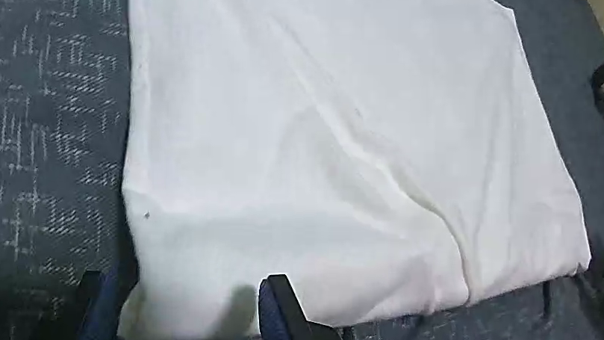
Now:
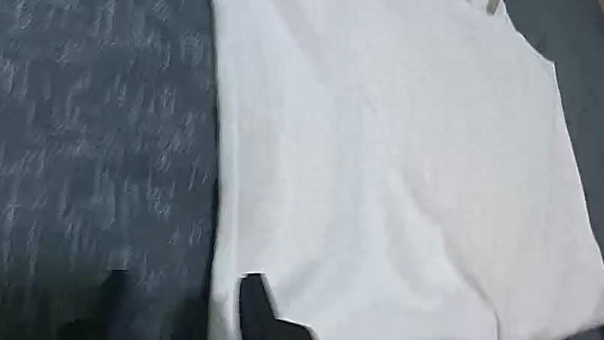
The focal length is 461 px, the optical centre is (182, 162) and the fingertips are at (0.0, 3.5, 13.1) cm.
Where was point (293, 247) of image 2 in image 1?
[212, 180]
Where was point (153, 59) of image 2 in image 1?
[60, 10]
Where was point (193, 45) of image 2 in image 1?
out of view
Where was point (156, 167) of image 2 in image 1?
[65, 110]
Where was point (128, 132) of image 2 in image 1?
[36, 79]
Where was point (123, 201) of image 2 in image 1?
[31, 145]
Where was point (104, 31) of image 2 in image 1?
out of view
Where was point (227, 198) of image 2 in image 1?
[137, 130]
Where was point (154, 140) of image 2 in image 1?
[63, 84]
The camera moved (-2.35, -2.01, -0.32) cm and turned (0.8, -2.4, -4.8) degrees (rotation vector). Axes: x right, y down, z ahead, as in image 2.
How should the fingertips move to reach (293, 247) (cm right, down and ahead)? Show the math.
Same point in image 1: (212, 180)
Lens distortion: small
With the camera's turn undone = (212, 180) rotated by (-0.8, 2.4, 4.8) degrees = (230, 190)
Shift in x = 230 - 293 = -63 px
Pixels from centre = 230 - 182 = 48 px
Depth = (focal length * move right - pixels from centre * move ahead) / shift = (461 * (-2.35) - 48 * (-0.32)) / (-63) = (-1083.35 - (-15.36)) / (-63) = -1067.99 / (-63) = 17.0 cm
Right of the camera: about 4.2 cm
Down from the camera: about 3.2 cm
Offset = (right, down, depth) - fingertips = (4.2, 3.2, 17.0) - (0.0, 3.5, 13.1) = (4.2, -0.3, 3.9) cm
Between the fingers? no
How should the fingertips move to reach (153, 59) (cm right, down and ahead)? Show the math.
Same point in image 1: (60, 10)
Lens distortion: too large to triangulate
Depth by eye: about 17.2 cm
Right of the camera = (x - centre x) * depth / focal length = (153 - 182) * 17.2 / 461 = -1.1 cm
Down from the camera = (y - centre y) * depth / focal length = (59 - 162) * 17.2 / 461 = -3.8 cm
Offset = (right, down, depth) - fingertips = (-1.1, -3.8, 17.2) - (0.0, 3.5, 13.1) = (-1.1, -7.3, 4.1) cm
Between the fingers? no
